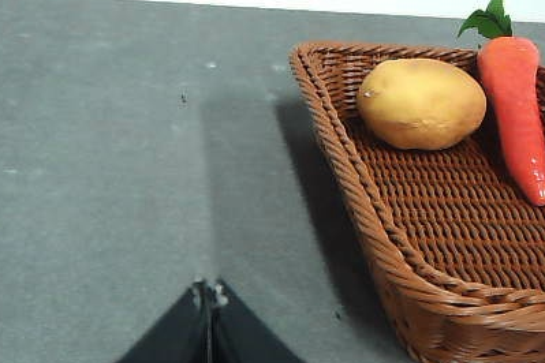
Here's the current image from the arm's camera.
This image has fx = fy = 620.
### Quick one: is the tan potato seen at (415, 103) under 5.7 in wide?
yes

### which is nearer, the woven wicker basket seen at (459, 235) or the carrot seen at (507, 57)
Should be the woven wicker basket.

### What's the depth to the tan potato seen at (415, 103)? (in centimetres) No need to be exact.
The camera is 40 cm from the tan potato seen at (415, 103).

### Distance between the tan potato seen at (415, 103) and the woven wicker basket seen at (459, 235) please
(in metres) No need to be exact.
Just about 0.09 m.

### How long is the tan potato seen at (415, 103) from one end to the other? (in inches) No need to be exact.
About 3 in.

